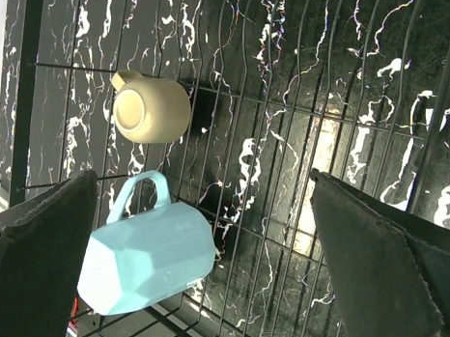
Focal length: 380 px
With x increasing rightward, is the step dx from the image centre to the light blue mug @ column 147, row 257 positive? No.
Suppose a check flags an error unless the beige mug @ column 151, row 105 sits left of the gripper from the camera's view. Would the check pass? Yes.
